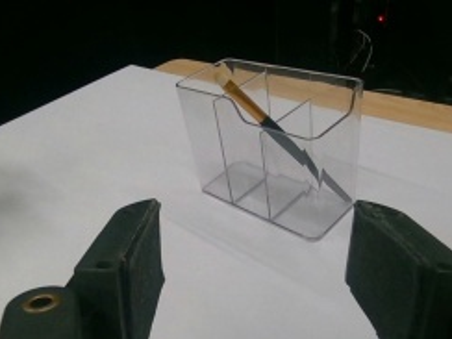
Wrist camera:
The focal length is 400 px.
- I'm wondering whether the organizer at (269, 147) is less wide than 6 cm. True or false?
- false
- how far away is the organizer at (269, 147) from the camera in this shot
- about 27 cm
